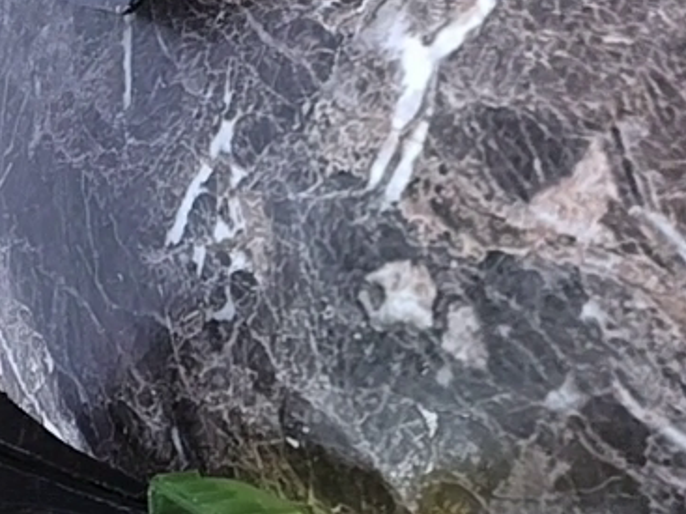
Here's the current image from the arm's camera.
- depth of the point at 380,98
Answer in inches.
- The point at 380,98 sits about 4.7 inches away.
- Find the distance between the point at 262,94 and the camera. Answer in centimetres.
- Estimated at 14.4 centimetres.
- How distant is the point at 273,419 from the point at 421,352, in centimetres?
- Close to 4.2 centimetres.
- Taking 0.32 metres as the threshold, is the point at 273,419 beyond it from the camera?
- no
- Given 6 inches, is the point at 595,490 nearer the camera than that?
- yes
